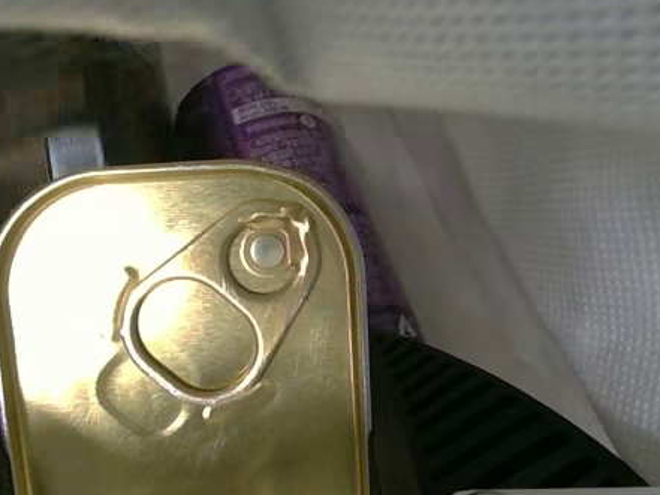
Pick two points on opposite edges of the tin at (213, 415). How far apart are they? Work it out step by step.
True size ≈ 5.3 cm
Edge pixels: (5, 424), (367, 410)
Apparent size = sqrt((367 - 5)^2 + (424 - 410)^2) = 362 px
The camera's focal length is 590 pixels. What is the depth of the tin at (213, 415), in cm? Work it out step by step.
Distance from the camera = focal length * true size / apparent size = 590 * 5.3 / 362 = 8.6 cm
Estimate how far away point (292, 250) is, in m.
0.085
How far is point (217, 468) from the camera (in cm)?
8.7
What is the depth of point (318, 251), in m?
0.086
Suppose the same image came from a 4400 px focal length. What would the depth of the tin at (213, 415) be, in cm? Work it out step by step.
Distance from the camera = focal length * true size / apparent size = 4400 * 5.3 / 362 = 64.4 cm
